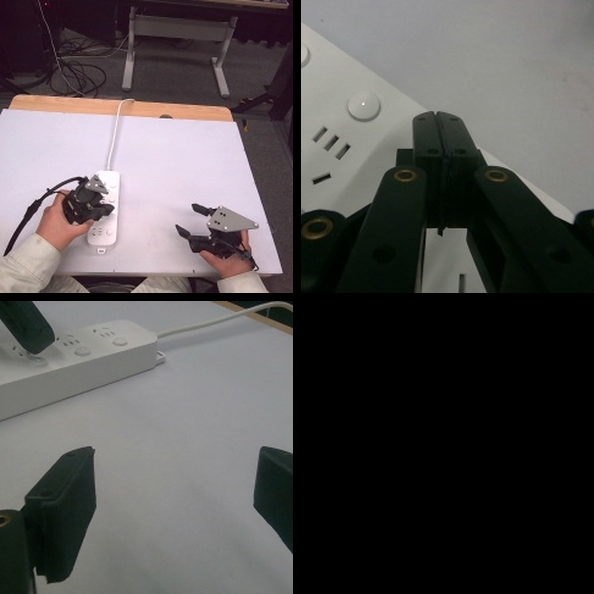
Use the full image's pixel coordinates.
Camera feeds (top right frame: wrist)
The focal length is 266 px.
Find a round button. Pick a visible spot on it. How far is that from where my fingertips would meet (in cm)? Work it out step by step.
Where the fingertips would meet: at (427, 135), depth: about 10.8 cm
Round button: at (363, 105), depth: about 12.1 cm
Forward = object depth - fingertip depth = 12.1 - 10.8 = 1.3 cm
Right of the fingertips: about -2.8 cm
Down from the fingertips: about -1.4 cm
Total distance = sqrt(forward^2 + right^2 + down^2) = sqrt(1.3^2 + (-2.8)^2 + (-1.4)^2) = 3.4 cm
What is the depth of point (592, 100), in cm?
17.4
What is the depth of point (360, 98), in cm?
12.2
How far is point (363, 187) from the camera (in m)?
0.11
